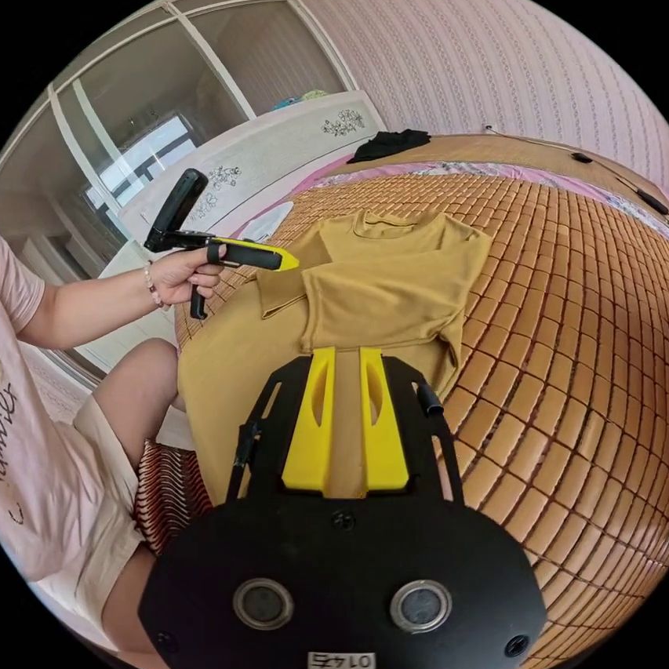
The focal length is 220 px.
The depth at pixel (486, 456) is 118 millimetres.
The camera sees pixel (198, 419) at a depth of 275 millimetres.
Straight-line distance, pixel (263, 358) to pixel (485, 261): 321 millimetres.
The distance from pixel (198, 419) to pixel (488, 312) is 396 millimetres.
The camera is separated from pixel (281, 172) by 1041 millimetres.
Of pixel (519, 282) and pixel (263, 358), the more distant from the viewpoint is pixel (263, 358).
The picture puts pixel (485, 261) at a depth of 234 millimetres.
